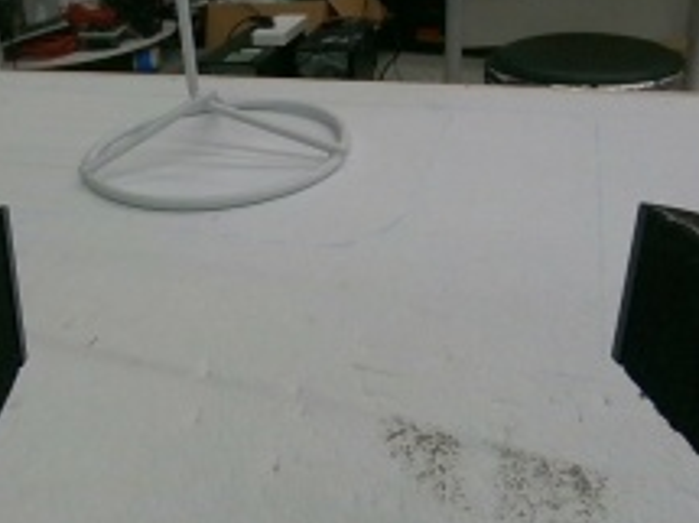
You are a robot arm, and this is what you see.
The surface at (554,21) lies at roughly 1.90 m from the camera.
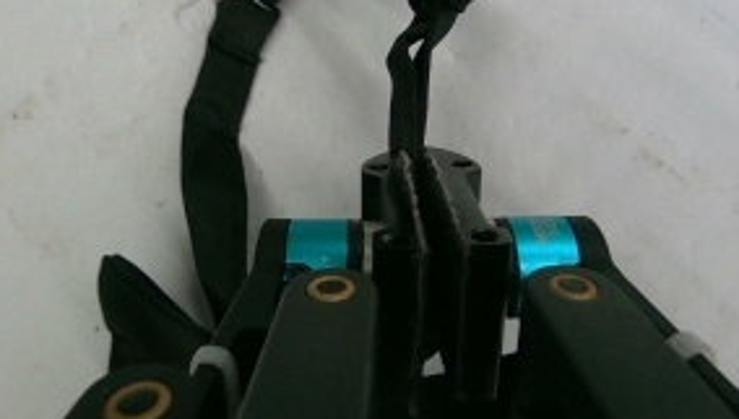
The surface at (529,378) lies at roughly 0.07 m from the camera.
